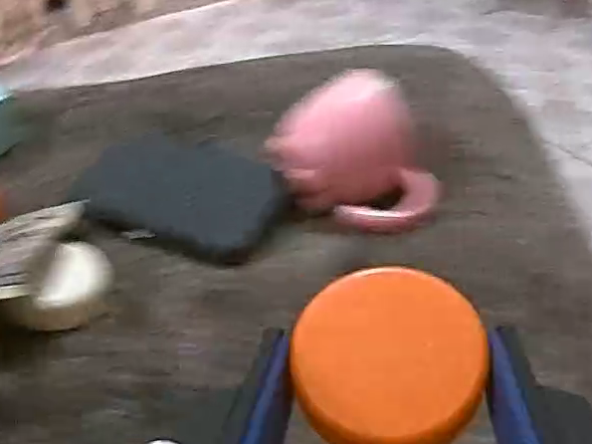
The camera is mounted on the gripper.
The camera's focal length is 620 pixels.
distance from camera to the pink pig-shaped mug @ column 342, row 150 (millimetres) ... 355
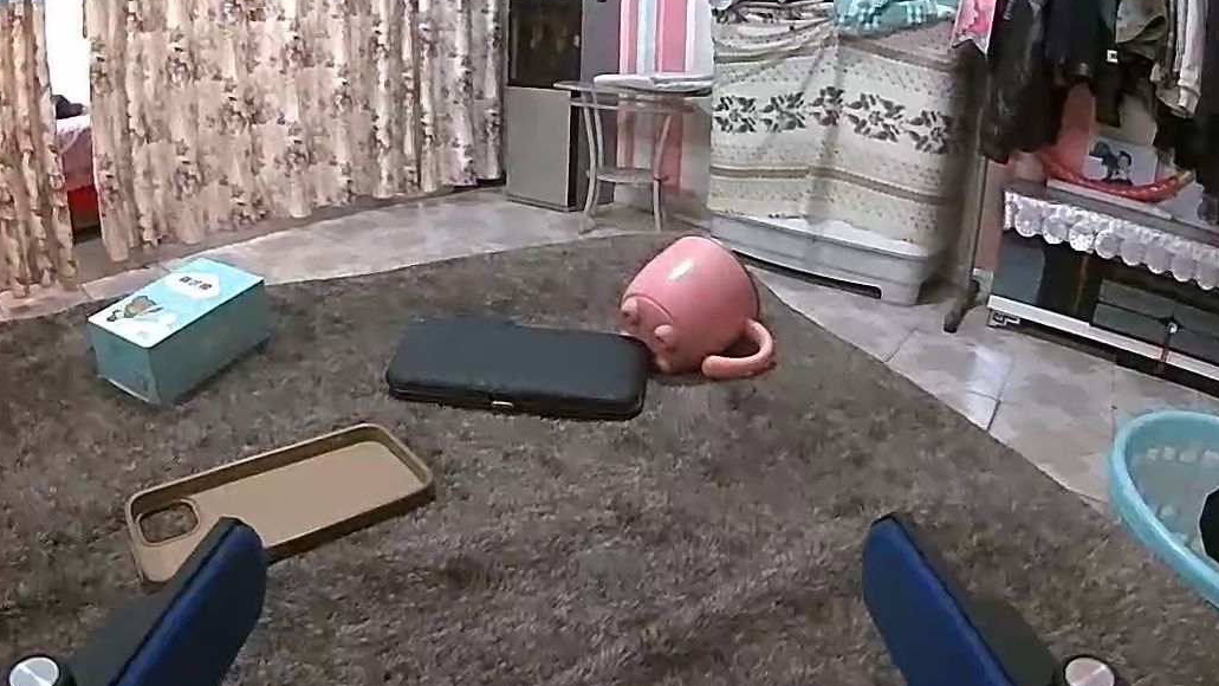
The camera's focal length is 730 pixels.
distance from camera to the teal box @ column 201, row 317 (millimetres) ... 421
